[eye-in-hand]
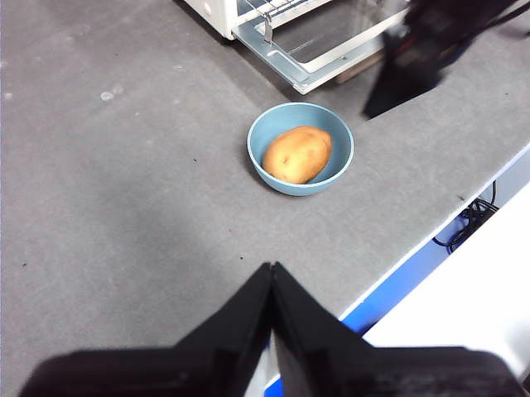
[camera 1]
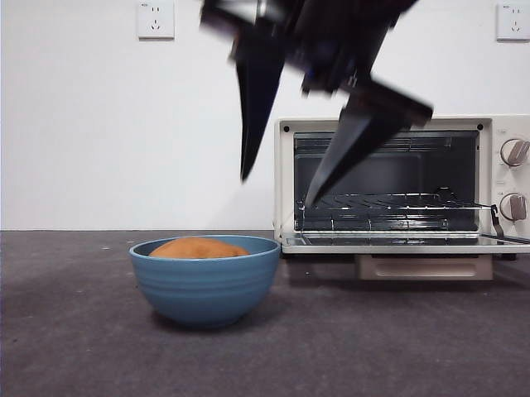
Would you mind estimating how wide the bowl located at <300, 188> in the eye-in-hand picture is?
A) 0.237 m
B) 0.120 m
B

